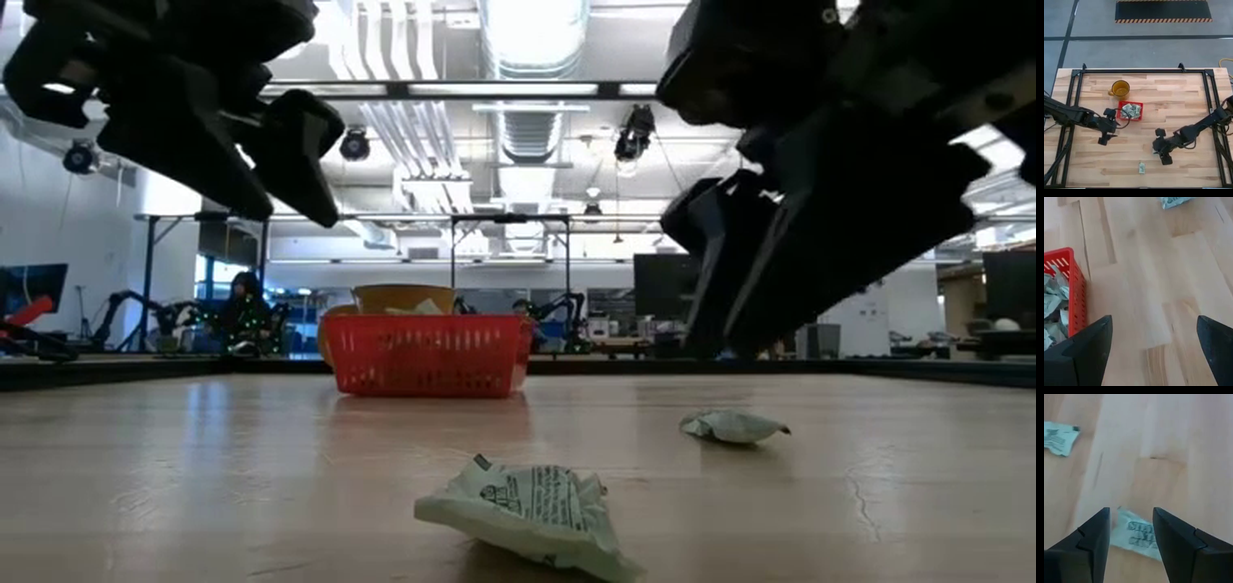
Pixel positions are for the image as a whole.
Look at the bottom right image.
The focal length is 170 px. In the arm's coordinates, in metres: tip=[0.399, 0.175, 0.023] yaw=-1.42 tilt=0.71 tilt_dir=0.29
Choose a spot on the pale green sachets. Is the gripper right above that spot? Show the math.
Pale green sachets: at (1137, 535)
Where the gripper would land: (1136, 521)
Offset right in the picture: about 0.000 m
Offset up in the picture: about -0.010 m
Picture right, in the arm's axes = (cos(yaw), sin(yaw)) = (cos(-1.42), sin(-1.42)) = (0.150, -0.989)
Picture up, in the arm's axes = (-sin(yaw), cos(yaw)) = (0.989, 0.150)
Move = offset right * picture right + offset up * picture up = 0.000 * (0.150, -0.989) + (-0.010) * (0.989, 0.150) = (-0.010, -0.002) m
New position = tip + move = (0.399, 0.175) + (-0.010, -0.002) = (0.389, 0.173) m
Distance to move = sqrt((-0.010)^2 + (-0.002)^2) = 0.010 m
Lined up (within 0.02 m)? 0.010 < 0.02, so yes
